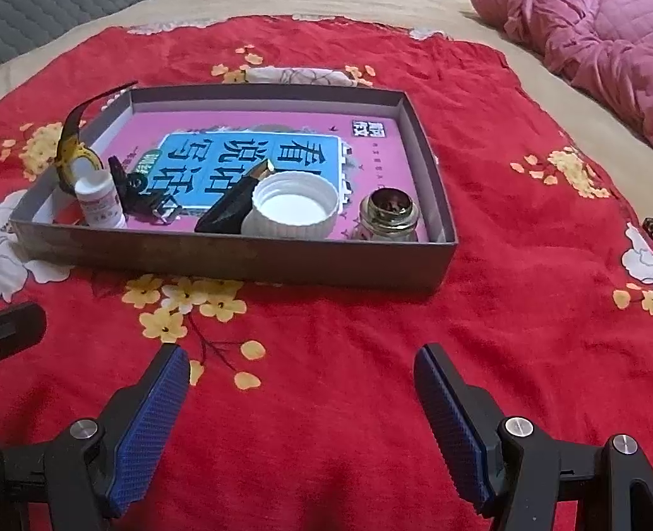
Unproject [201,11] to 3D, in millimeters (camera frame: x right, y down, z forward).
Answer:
(-298, -612, 763)

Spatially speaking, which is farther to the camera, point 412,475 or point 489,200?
point 489,200

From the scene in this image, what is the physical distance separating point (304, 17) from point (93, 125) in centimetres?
54.7

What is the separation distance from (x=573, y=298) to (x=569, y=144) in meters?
0.281

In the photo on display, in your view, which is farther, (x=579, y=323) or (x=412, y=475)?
(x=579, y=323)

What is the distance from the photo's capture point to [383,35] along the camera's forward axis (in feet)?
1.977

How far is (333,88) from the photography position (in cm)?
37.0

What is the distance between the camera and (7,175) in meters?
0.300

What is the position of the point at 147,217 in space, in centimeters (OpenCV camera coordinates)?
(-13.0, -3.4, 26.2)

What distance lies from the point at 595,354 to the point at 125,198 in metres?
0.347

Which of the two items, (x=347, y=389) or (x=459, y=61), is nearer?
(x=347, y=389)

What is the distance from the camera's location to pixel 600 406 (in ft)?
0.596

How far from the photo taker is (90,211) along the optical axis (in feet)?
0.712

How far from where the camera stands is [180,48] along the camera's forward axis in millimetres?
535

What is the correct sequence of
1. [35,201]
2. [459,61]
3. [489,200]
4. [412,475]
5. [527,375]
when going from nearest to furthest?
1. [412,475]
2. [527,375]
3. [35,201]
4. [489,200]
5. [459,61]

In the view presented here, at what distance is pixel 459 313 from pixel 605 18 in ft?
2.975

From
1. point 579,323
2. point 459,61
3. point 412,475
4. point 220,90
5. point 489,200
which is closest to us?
point 412,475

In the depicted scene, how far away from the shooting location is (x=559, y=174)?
33.5 centimetres

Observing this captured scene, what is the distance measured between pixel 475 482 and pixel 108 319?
0.214m

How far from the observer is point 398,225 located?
0.741 feet

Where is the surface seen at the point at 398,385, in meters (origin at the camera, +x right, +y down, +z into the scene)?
(0.038, 0.062, 0.194)

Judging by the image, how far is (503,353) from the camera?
0.662 feet

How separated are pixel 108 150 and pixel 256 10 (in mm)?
663
